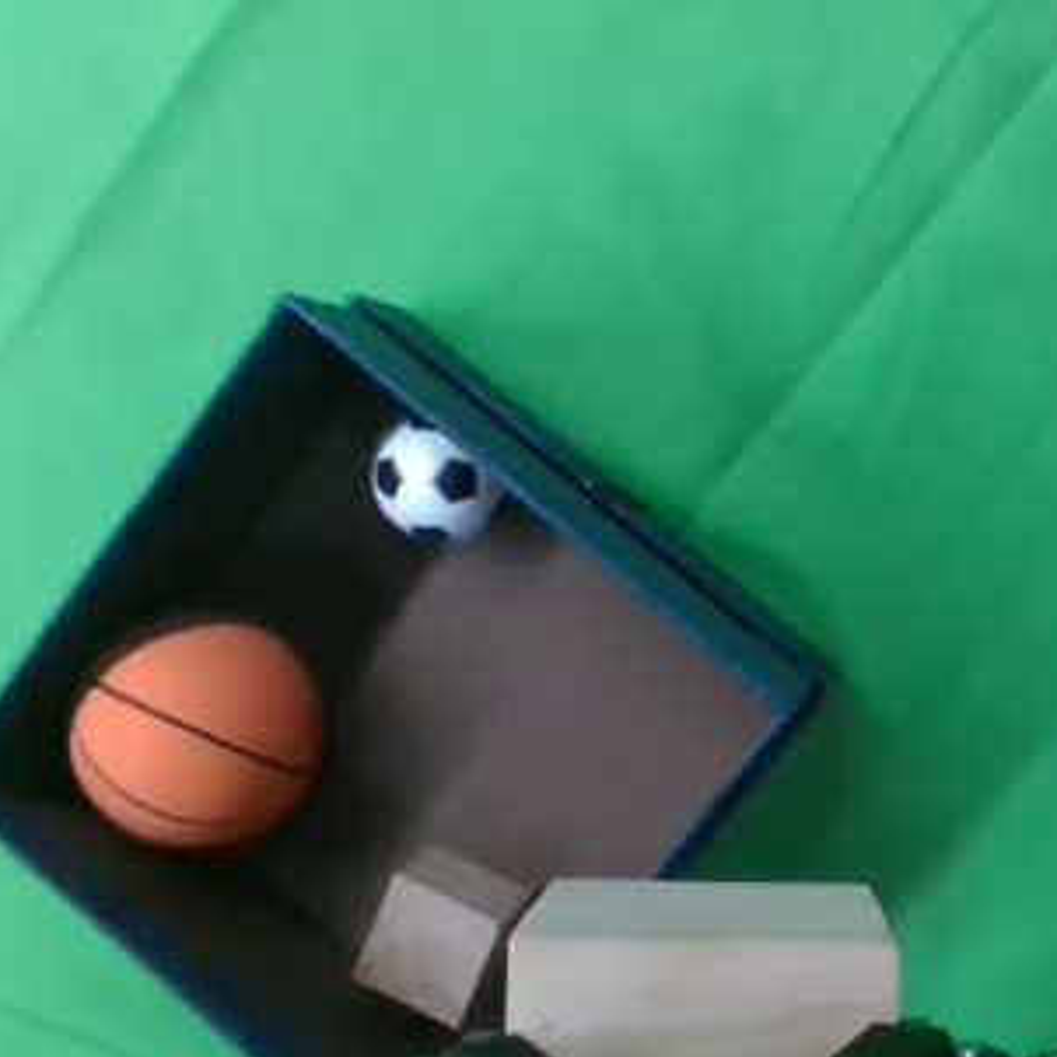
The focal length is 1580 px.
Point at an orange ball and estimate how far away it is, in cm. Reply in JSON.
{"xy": [197, 733], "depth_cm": 37.6}
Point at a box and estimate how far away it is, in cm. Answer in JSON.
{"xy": [568, 687], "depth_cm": 41.9}
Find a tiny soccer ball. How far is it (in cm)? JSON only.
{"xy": [439, 491], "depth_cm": 38.4}
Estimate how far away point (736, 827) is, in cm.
42.1
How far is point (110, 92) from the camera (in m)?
0.425
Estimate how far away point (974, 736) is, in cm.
41.0
